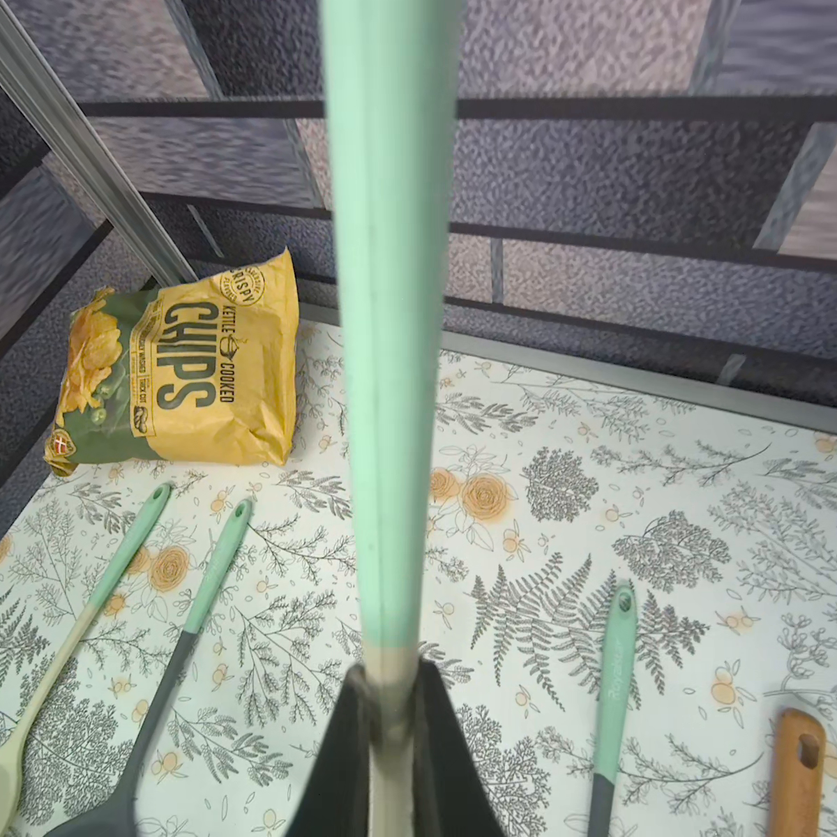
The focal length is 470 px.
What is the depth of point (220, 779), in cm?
33.5
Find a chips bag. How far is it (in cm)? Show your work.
Location: (180, 358)
Opposite edges: (67, 368), (294, 356)
Span in pixels = √((294 − 67)² + (368 − 356)²) = 227 px
True span ≈ 21.0 cm
Depth = focal length × true span ÷ span in pixels = 470 × 21.0 ÷ 227 = 43.5 cm
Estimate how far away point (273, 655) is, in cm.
36.8
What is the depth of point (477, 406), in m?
0.435
